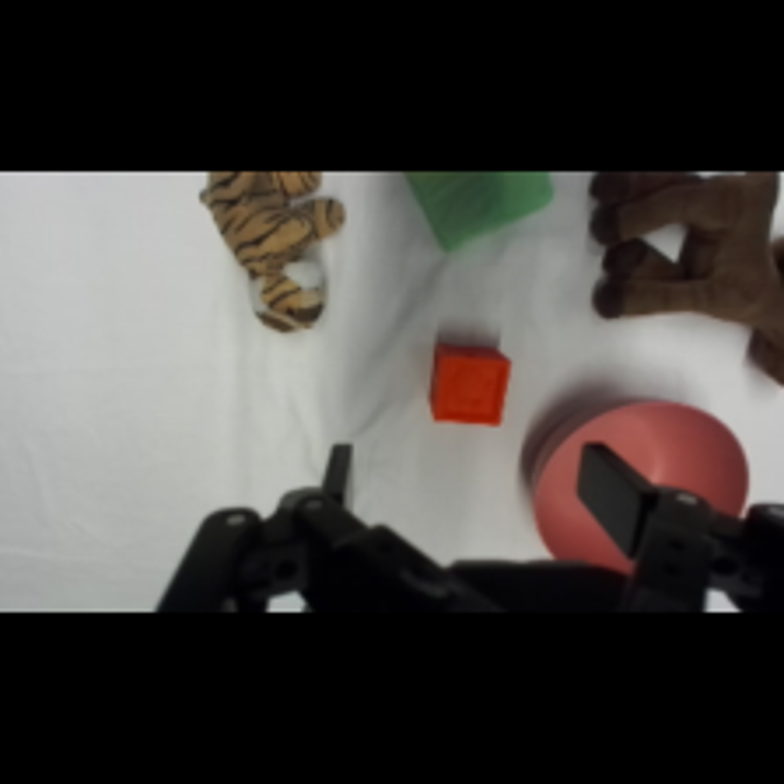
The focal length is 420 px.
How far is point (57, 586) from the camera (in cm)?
47.1
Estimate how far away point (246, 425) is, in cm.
41.1
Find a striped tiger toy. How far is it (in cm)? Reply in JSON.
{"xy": [271, 236], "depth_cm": 29.9}
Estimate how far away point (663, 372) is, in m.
0.390
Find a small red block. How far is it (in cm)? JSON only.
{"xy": [470, 383], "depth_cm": 34.3}
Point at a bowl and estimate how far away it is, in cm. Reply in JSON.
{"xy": [656, 456], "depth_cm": 40.5}
